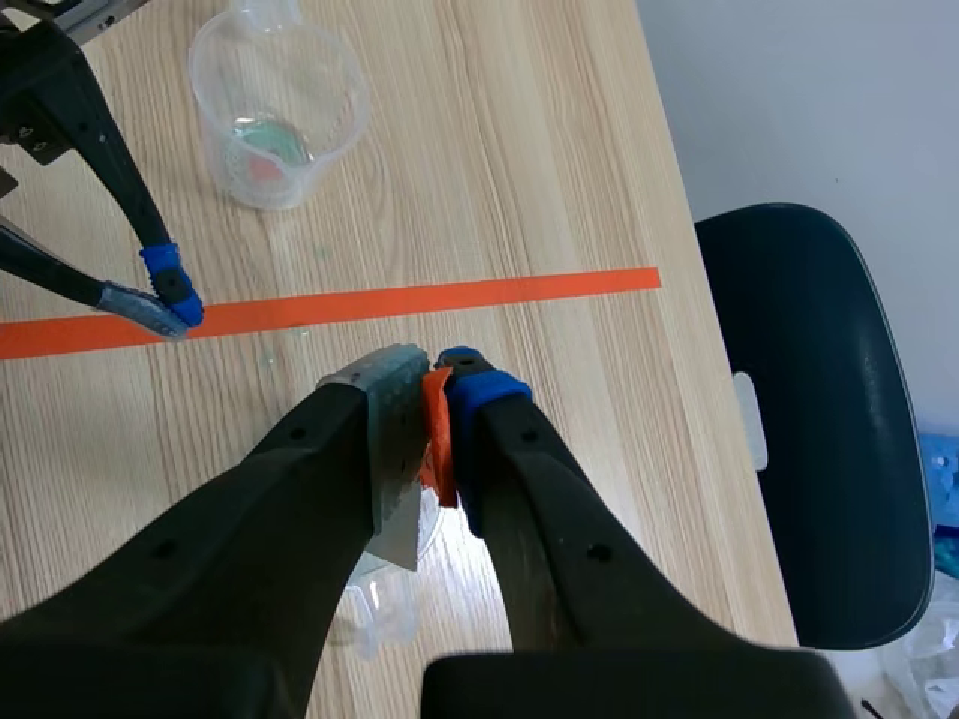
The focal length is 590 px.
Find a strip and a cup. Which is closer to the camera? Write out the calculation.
Strip: pixel (62, 336), depth ~ 32.3 cm
Cup: pixel (280, 93), depth ~ 40.7 cm
Comparison: 32.3 < 40.7
Answer: strip
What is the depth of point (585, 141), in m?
0.534
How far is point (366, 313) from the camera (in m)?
0.409
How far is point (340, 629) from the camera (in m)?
0.367
